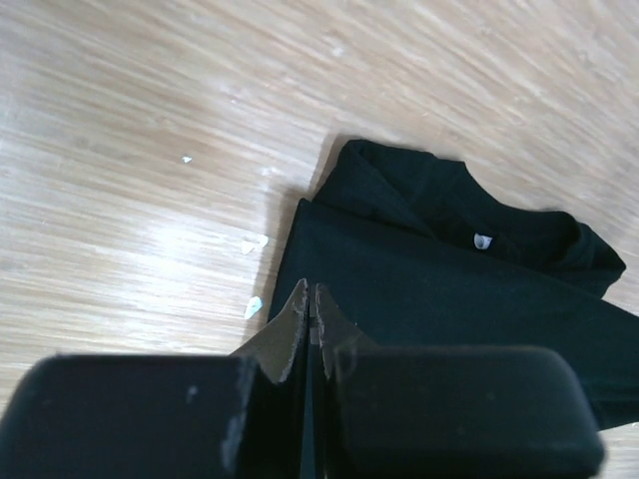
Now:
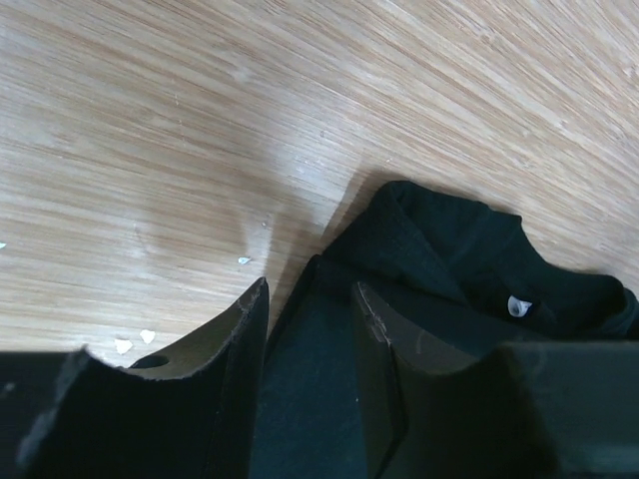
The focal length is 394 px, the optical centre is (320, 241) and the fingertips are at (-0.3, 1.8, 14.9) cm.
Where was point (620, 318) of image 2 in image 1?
[579, 250]
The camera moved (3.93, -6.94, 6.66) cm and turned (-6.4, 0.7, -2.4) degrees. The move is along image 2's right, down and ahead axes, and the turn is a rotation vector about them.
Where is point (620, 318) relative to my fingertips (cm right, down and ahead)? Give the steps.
In image 1: (579, 250)
Lens distortion: small
With the camera's turn undone = (579, 250) rotated by (6.4, -0.7, 2.4) degrees = (573, 217)
Shift in y = 217 - 318 = -101 px
Pixels from centre = 217 - 241 = -24 px
Depth = (focal length * move down - pixels from centre * move ahead) / shift = (394 * (-6.94) - (-24) * 6.66) / (-101) = (-2734.36 - (-159.84)) / (-101) = -2574.52 / (-101) = 25.5 cm
Right of the camera: about 19.8 cm
Down from the camera: about 5.1 cm
Offset = (right, down, depth) - fingertips = (19.8, 5.1, 25.5) - (-0.3, 1.8, 14.9) = (20.1, 3.3, 10.6) cm
Between the fingers? no
